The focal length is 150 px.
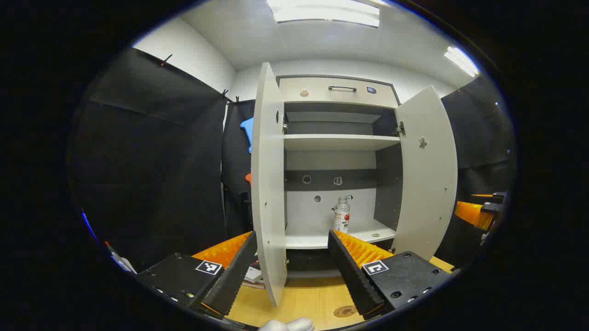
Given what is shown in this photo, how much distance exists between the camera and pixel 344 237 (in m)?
0.126

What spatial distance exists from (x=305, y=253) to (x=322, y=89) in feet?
2.930

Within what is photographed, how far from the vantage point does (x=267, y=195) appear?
0.268 meters

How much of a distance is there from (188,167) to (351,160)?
0.942 metres

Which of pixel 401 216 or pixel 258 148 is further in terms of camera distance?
pixel 401 216

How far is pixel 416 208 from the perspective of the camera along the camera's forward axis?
357mm

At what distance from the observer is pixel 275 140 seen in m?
0.359

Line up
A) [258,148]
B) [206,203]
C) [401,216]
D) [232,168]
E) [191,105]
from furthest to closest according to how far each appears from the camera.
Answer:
[232,168] → [206,203] → [191,105] → [401,216] → [258,148]

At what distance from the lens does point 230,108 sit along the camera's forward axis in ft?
3.649

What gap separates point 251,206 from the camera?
106.7 centimetres

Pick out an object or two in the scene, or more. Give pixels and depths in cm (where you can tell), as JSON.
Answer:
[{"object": "coaster", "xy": [344, 311]}, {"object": "bottle", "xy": [341, 215], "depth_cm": 51.5}, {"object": "cabinet", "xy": [338, 92], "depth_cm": 50.3}, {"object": "bottom shelf", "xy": [368, 231], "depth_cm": 54.4}, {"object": "tabletop", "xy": [303, 299]}]

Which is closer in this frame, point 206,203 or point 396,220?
point 396,220

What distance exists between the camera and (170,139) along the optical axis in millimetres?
583

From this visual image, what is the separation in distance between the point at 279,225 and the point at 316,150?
0.488 metres

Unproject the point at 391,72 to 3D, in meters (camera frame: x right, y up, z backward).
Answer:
(1.558, 1.728, -1.470)

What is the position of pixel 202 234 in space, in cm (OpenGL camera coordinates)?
(-62.7, -52.5, -76.6)

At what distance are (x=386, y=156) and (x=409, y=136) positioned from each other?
20.8cm

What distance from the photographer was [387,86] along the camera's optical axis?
493 millimetres
